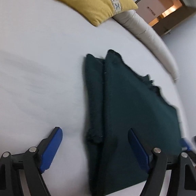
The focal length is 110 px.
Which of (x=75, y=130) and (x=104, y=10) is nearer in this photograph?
(x=75, y=130)

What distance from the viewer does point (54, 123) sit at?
0.11 meters

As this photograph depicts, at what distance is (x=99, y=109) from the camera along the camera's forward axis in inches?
5.76

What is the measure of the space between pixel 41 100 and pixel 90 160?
0.317 ft

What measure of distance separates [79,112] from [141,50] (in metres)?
0.56

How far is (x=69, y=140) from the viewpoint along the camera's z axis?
4.45 inches

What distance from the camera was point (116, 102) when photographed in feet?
0.56

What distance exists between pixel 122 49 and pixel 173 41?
79.52 inches

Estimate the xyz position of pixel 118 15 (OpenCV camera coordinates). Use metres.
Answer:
(0.138, -0.528, 0.509)

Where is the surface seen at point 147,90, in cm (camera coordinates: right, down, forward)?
(14.6, -2.2, 27.9)

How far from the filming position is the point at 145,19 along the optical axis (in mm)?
2305

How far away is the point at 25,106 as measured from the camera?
0.314ft

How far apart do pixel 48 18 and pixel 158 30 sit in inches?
88.78

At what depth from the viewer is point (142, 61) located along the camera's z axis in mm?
440

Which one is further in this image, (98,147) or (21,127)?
(98,147)

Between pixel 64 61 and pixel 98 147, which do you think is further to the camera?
pixel 64 61

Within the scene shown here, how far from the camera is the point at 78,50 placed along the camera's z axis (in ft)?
0.62
